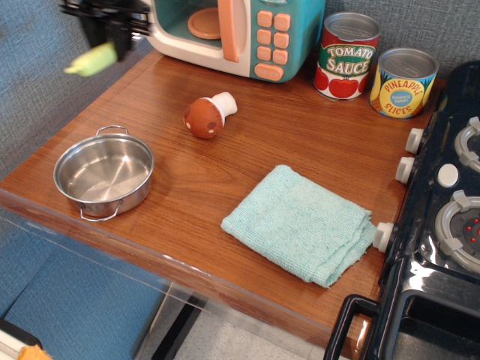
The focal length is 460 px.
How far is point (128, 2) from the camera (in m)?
0.447
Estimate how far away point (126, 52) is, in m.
0.483
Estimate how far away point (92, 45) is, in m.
0.488
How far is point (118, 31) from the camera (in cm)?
45.8
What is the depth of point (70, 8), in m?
0.470
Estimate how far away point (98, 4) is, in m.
0.442
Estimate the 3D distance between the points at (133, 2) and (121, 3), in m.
0.012
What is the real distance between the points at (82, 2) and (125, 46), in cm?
5.8
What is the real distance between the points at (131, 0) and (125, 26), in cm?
2.6
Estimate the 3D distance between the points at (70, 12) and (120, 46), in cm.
6.3
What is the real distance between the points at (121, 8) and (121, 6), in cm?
0.3
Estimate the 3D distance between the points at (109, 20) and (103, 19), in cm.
0.8
